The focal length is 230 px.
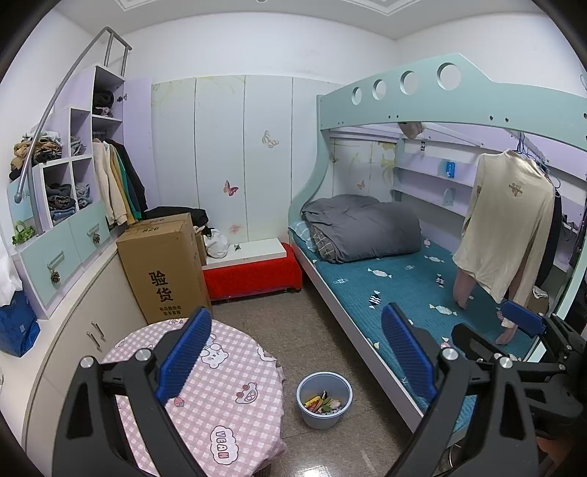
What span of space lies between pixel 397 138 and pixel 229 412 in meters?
2.50

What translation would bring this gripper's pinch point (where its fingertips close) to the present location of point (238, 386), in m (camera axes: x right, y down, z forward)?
(-0.137, 0.304, 0.325)

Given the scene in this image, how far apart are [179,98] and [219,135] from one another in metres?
0.49

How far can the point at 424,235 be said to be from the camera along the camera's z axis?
2.00 metres

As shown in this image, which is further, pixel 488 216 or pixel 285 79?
pixel 285 79

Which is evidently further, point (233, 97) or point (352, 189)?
point (352, 189)

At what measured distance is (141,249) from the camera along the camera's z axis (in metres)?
1.04

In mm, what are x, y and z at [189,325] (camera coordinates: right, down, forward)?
(-51, 39, 96)

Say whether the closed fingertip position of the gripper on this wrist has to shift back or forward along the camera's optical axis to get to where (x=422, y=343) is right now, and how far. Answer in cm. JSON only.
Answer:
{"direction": "back", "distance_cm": 5.0}

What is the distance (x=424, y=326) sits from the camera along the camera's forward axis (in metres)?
0.94

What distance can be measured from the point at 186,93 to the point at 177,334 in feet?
6.36

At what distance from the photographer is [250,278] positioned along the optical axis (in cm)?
174.3

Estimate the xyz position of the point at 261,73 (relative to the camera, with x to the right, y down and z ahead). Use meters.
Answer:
(-0.276, -1.415, 1.444)

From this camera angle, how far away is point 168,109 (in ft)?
4.41

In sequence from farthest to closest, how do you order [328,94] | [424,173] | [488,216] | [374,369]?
[424,173] → [328,94] → [374,369] → [488,216]

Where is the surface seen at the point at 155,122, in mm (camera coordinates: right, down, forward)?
(-1120, -980, 1347)

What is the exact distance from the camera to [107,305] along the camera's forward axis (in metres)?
0.82

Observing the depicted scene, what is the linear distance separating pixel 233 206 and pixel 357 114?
122.4cm

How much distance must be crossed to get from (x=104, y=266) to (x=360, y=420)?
1.54m

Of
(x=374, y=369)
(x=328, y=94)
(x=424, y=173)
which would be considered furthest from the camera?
(x=424, y=173)

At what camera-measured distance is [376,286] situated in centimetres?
129.6

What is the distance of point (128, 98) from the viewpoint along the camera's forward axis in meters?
1.10

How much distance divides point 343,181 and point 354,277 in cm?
104.7

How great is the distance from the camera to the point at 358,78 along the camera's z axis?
1.66m

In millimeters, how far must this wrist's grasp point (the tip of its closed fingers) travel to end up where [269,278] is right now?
1691

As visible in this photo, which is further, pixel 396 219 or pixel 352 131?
pixel 352 131

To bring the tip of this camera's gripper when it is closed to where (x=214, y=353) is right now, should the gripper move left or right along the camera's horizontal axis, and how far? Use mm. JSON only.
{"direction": "left", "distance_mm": 223}
